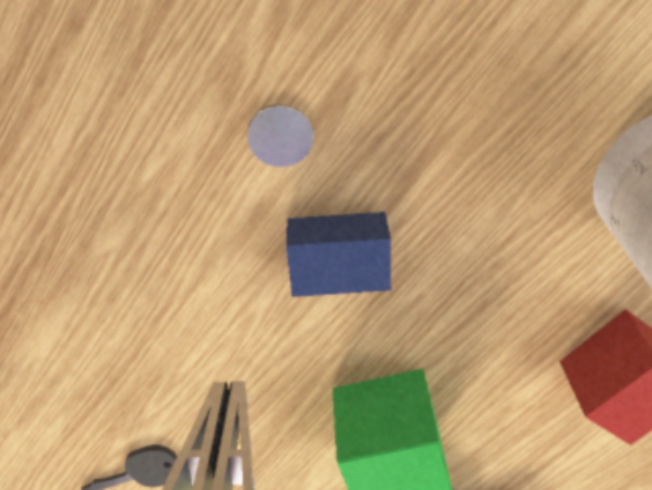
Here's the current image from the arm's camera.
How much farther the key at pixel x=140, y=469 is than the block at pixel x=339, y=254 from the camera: 8.0 centimeters.
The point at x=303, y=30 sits 20.4 centimeters from the camera.
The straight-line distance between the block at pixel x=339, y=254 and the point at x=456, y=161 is 5.1 centimeters.
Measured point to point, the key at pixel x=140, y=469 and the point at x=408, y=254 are 16.3 centimeters apart.
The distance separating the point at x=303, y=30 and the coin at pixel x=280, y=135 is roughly 3.5 centimeters.
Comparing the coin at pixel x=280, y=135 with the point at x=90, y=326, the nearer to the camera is the coin at pixel x=280, y=135.
